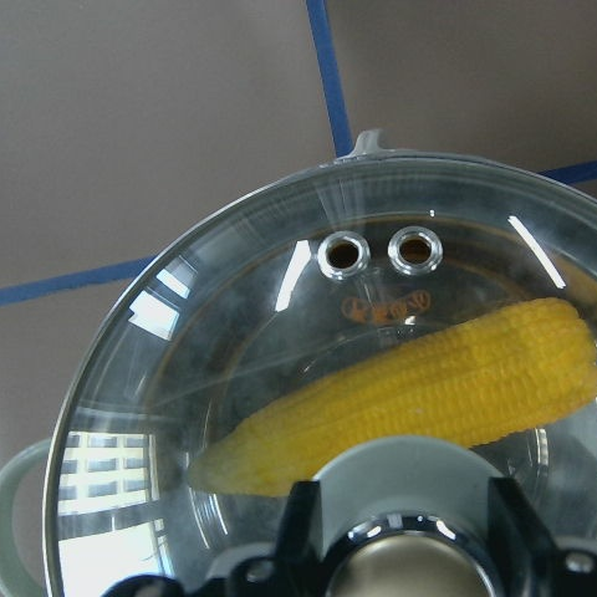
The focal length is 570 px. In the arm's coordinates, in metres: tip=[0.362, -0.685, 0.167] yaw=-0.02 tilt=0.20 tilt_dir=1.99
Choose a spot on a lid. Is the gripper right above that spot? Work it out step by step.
Lid: at (255, 297)
Spot straight below the gripper: (403, 510)
Error right in the picture: about -0.058 m
Error up in the picture: about 0.066 m
Picture right, in the arm's axes = (cos(yaw), sin(yaw)) = (cos(-0.02), sin(-0.02)) = (1.000, -0.020)
Picture up, in the arm's axes = (-sin(yaw), cos(yaw)) = (0.020, 1.000)
Move = error right * picture right + error up * picture up = -0.058 * (1.000, -0.020) + 0.066 * (0.020, 1.000) = (-0.057, 0.067) m
New position = tip + move = (0.362, -0.685) + (-0.057, 0.067) = (0.305, -0.618) m
Length of the move = sqrt((-0.057)^2 + 0.067^2) = 0.088 m
Lined up (within 0.02 m)? 0.088 >= 0.02, so no
